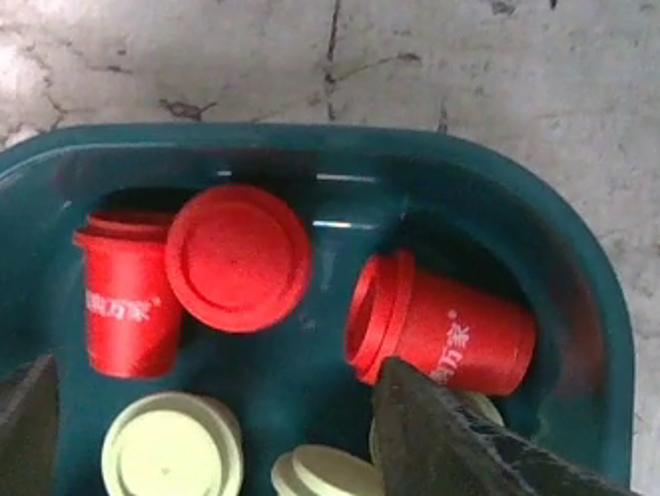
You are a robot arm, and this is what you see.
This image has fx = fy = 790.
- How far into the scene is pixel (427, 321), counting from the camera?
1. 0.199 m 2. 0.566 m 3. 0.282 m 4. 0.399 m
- 1
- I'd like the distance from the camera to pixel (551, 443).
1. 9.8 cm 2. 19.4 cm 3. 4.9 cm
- 2
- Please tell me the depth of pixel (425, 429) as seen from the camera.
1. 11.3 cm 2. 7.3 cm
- 1
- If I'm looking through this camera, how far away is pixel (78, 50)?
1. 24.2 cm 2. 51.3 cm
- 1
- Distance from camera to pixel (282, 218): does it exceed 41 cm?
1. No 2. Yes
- 1
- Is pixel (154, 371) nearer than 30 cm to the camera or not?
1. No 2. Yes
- 2
